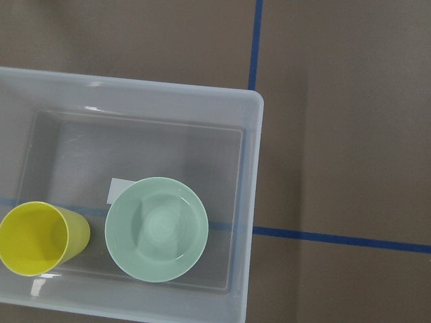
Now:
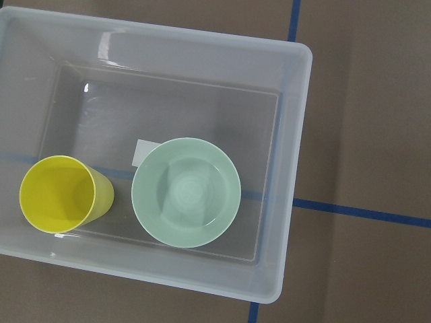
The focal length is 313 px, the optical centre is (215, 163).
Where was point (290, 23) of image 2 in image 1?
[250, 64]
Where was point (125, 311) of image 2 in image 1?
out of view
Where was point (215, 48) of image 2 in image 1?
[178, 95]
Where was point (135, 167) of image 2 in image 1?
[109, 206]
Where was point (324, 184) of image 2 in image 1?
[289, 212]
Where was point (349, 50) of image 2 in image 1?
[305, 87]
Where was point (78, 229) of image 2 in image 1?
[56, 268]
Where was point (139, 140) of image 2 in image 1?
[113, 179]
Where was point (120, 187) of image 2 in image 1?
[96, 224]
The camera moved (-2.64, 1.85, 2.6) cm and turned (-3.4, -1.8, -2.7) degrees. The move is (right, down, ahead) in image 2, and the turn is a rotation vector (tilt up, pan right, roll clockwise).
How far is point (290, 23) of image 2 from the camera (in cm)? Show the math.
Match in image 1: (250, 64)
Lens distortion: small
With the camera's turn undone = (250, 64) rotated by (3.4, 1.8, 2.7) degrees = (266, 45)
Parallax in x = 266 - 290 = -24 px
Pixels from centre = 266 - 215 = 51 px
Depth = (focal length * move right - pixels from centre * move ahead) / parallax = (313 * (-2.64) - 51 * 2.6) / (-24) = (-826.32 - 132.6) / (-24) = -958.92 / (-24) = 40.0 cm
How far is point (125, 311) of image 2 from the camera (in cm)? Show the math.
Match in image 1: out of view, so can't triangulate
Depth ≈ 37.3 cm
